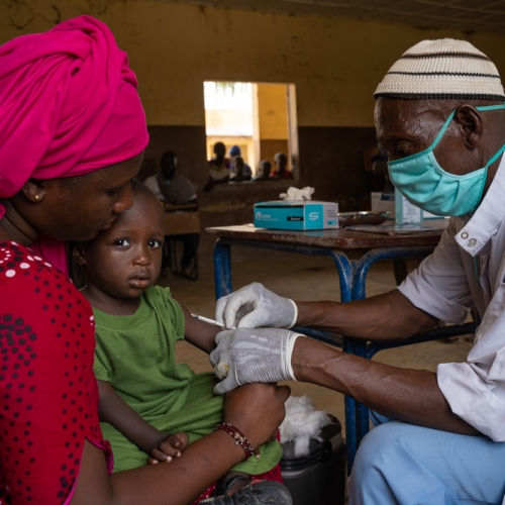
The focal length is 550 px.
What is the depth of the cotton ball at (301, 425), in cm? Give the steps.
Opposite edges: (284, 407), (321, 440)
Physical size ≈ 14.6 cm
Apparent size = √((321 - 284)² + (440 - 407)²) = 50 px
Distance from the camera = focal length × physical size / apparent size = 550 × 14.6 / 50 = 160.6 cm
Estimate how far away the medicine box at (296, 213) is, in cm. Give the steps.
Opposite edges: (253, 214), (338, 216)
Physical size ≈ 33.5 cm
Apparent size = √((338 - 253)² + (216 - 214)²) = 85 px
Distance from the camera = focal length × physical size / apparent size = 550 × 33.5 / 85 = 216.8 cm
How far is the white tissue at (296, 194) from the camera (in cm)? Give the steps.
Opposite edges: (279, 194), (312, 193)
Physical size ≈ 15.0 cm
Apparent size = √((312 - 279)² + (194 - 193)²) = 33 px
Distance from the camera = focal length × physical size / apparent size = 550 × 15.0 / 33 = 250.0 cm
